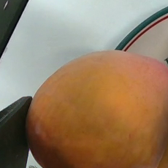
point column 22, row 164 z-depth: 5.1 inches
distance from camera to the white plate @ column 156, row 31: 7.6 inches
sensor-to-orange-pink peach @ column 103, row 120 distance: 3.8 inches
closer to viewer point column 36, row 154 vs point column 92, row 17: Point column 36, row 154
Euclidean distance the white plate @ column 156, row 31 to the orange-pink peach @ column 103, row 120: 4.5 inches
